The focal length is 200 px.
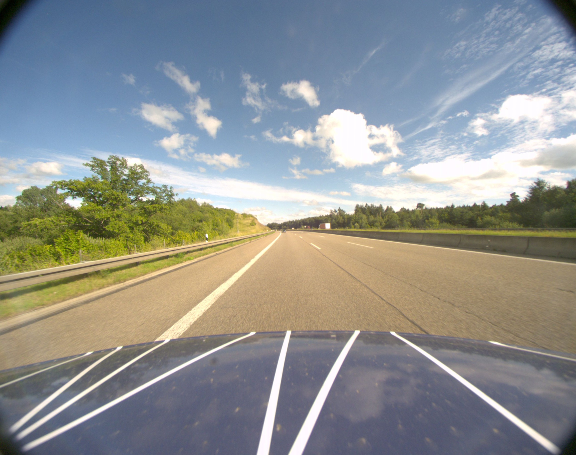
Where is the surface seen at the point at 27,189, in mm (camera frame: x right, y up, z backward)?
(-75920, 11565, -58740)

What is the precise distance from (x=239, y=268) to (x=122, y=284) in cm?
391

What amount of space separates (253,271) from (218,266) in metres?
2.30

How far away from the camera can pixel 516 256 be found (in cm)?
938

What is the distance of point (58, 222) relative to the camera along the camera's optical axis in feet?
94.8

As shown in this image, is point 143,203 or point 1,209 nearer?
point 143,203

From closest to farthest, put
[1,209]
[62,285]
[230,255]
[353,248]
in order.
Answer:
[62,285] → [230,255] → [353,248] → [1,209]

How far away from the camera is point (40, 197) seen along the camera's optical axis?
58619 mm

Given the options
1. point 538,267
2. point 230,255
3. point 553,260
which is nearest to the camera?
point 538,267

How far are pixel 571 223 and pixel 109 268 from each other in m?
74.4

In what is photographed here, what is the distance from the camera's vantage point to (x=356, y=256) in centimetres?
1122

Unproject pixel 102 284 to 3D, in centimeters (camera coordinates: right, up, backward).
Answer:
(-558, -164, -605)

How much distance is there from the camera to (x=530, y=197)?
212ft

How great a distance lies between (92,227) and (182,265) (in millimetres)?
35023

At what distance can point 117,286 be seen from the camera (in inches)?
242

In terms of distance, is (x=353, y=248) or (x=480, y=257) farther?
(x=353, y=248)

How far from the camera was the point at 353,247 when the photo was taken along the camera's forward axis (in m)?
15.8

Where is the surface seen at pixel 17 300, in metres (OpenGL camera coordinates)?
(-6.12, -1.59, -4.55)

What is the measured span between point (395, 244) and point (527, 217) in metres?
67.7

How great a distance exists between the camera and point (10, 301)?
14.6 feet

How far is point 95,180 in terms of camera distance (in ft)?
99.7

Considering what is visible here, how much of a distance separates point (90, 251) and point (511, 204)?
394ft

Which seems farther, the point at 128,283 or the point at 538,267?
the point at 538,267
